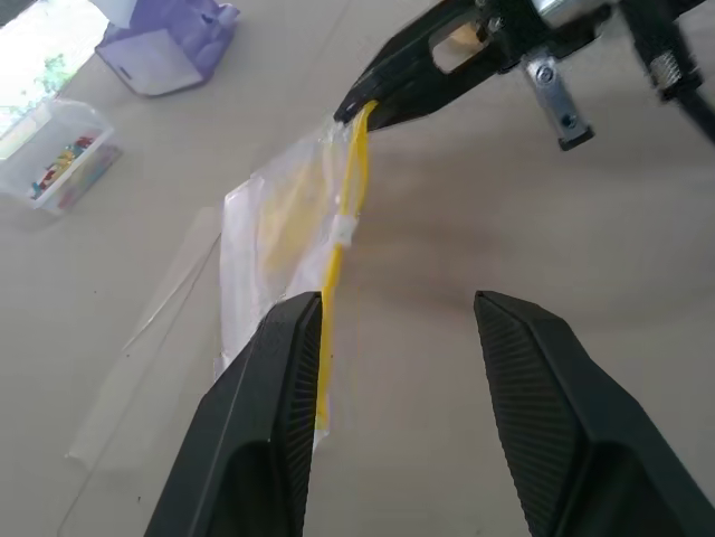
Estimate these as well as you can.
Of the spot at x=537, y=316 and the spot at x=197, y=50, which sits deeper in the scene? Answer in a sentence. Of the two, the spot at x=537, y=316 and the spot at x=197, y=50, the farther is the spot at x=197, y=50.
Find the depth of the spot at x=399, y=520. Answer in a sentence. The spot at x=399, y=520 lies at roughly 16 cm from the camera.
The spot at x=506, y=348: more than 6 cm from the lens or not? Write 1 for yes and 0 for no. 1
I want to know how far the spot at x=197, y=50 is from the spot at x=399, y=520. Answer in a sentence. Taking depth into account, the spot at x=197, y=50 and the spot at x=399, y=520 are 43 cm apart.
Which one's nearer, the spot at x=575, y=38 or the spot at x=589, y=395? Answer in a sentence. Comparing the spot at x=575, y=38 with the spot at x=589, y=395, the nearer to the camera is the spot at x=589, y=395.
